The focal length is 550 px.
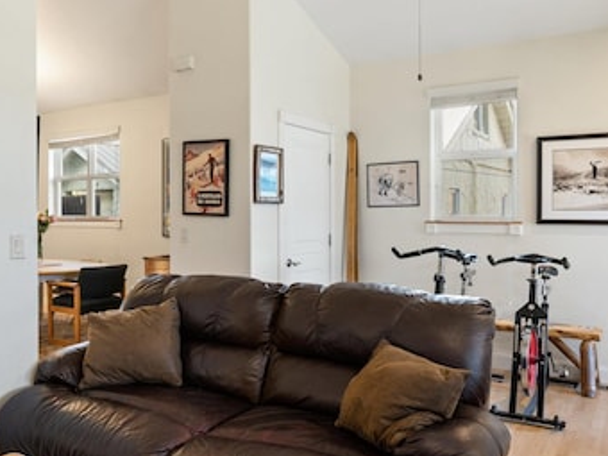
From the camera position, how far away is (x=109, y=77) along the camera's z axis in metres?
5.97

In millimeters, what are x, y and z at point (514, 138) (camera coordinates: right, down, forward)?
(1713, -733, 4425)

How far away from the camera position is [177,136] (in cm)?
409

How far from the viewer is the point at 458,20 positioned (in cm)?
417

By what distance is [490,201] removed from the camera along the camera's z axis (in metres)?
4.58

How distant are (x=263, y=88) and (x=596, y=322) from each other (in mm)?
3061

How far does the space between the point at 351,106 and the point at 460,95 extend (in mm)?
1009

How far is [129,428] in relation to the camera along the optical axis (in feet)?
6.98

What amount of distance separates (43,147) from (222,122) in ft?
15.3

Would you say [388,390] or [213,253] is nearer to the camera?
[388,390]

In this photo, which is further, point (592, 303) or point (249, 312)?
point (592, 303)

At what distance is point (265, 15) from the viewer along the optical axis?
3.85m

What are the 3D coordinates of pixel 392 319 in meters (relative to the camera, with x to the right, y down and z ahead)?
(0.38, 0.38, 2.33)

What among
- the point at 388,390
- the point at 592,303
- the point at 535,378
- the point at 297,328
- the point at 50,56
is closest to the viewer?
the point at 388,390

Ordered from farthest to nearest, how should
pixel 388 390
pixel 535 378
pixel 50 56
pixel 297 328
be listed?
1. pixel 50 56
2. pixel 535 378
3. pixel 297 328
4. pixel 388 390

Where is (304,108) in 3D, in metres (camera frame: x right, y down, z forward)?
(0.01, -0.97, 4.39)

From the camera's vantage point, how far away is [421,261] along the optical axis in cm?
479

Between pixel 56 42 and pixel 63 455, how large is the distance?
4490 millimetres

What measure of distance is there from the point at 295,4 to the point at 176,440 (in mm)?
3357

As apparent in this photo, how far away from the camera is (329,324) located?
96.4 inches

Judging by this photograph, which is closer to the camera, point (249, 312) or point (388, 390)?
point (388, 390)

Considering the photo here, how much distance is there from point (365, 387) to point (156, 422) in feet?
2.70

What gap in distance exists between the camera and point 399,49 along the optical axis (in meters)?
4.67
